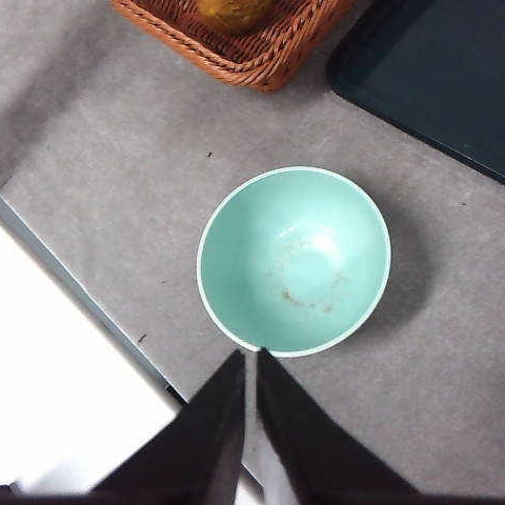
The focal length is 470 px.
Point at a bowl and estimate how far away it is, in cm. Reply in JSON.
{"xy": [295, 253], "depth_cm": 34.6}
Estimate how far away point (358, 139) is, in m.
0.358
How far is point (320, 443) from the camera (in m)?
0.078
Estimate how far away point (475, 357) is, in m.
0.289
